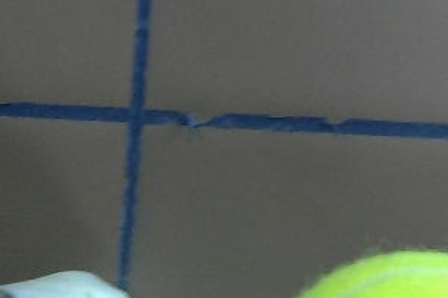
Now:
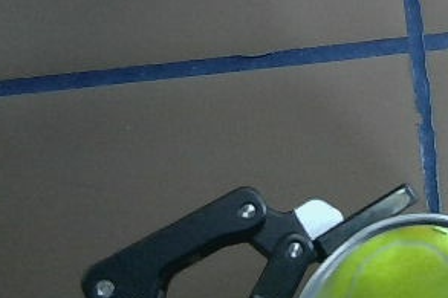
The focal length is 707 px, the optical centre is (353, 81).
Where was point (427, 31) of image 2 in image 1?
[147, 106]
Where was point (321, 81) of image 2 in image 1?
[47, 137]
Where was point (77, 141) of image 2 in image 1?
out of view
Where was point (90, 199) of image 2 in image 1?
out of view
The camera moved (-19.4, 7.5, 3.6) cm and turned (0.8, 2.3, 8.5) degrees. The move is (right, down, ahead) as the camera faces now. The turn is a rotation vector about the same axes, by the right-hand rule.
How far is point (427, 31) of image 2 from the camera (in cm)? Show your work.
Same point in image 1: (147, 106)
Lens distortion: small
Corrected for the turn = (147, 106) rotated by (-0.8, -2.3, -8.5) degrees = (123, 149)
Disparity in x = 123 - 427 = -304 px
Pixels from centre = 123 - 353 = -230 px
Depth = (focal length × move right - pixels from centre × move ahead) / disparity = (707 × (-19.4) - (-230) × 3.6) / (-304) = (-13715.8 - (-828)) / (-304) = -12887.8 / (-304) = 42.4 cm
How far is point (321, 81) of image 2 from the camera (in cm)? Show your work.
Same point in image 1: (47, 137)
Lens distortion: small
Corrected for the turn = (47, 137) rotated by (-0.8, -2.3, -8.5) degrees = (25, 196)
Disparity in x = 25 - 321 = -296 px
Pixels from centre = 25 - 353 = -328 px
Depth = (focal length × move right - pixels from centre × move ahead) / disparity = (707 × (-19.4) - (-328) × 3.6) / (-296) = (-13715.8 - (-1180.8)) / (-296) = -12535 / (-296) = 42.3 cm
